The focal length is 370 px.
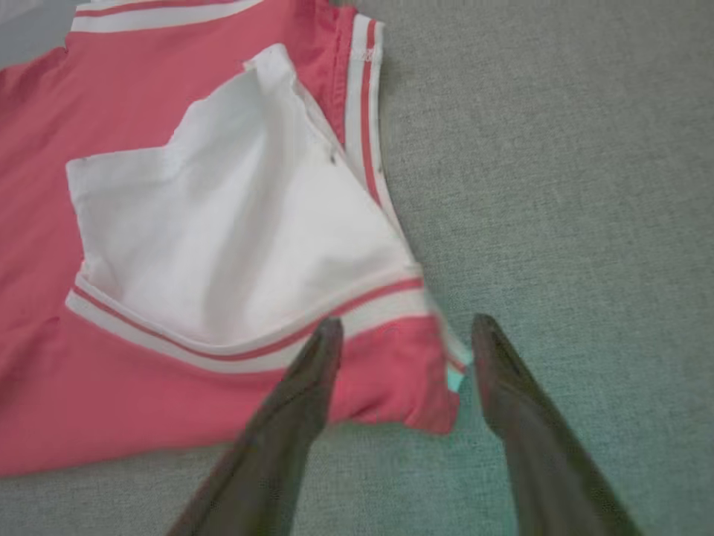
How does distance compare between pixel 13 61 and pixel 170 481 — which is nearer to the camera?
pixel 170 481

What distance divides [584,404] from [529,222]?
0.234 ft

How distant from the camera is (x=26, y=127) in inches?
9.35

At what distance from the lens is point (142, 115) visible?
0.207 metres

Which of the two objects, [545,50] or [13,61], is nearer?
[545,50]

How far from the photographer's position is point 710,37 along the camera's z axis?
14.8cm

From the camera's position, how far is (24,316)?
0.188 m

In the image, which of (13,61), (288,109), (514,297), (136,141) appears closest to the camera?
(514,297)

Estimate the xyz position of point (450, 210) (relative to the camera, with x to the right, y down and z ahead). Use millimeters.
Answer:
(39, -24, 150)

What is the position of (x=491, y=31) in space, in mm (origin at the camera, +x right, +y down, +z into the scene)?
(64, -113, 175)

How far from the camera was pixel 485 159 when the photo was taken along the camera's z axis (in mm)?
153

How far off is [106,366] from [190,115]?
0.112m

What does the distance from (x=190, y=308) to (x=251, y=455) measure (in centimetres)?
9.5

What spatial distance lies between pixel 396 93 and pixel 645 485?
0.186 m

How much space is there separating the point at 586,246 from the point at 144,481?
20.1 centimetres

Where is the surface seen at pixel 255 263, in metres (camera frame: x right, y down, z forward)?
(-0.040, -0.001, 0.153)

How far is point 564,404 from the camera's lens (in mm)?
119

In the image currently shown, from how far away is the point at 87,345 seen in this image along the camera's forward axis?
0.552ft

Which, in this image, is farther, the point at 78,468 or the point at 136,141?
the point at 136,141

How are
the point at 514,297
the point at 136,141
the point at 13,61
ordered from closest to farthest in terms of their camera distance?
the point at 514,297 < the point at 136,141 < the point at 13,61

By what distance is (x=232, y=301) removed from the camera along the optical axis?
14.9 centimetres

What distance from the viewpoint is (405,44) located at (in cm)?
18.4

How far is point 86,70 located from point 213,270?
0.175 meters
